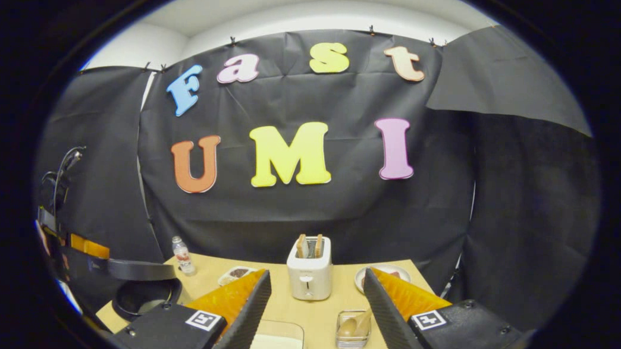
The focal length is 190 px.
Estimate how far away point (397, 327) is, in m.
0.065
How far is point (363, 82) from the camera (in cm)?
77.7
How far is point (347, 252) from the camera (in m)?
0.877
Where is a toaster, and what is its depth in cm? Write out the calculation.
Location: (310, 267)
Endpoints: (287, 270), (332, 267)
Size in pixels = √((332 - 287)² + (270 - 267)²) = 45 px
Actual size ≈ 12.8 cm
Depth = focal length · actual size / size in pixels = 190 · 12.8 / 45 = 54.0 cm
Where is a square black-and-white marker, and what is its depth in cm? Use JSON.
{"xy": [429, 320], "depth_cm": 5.8}
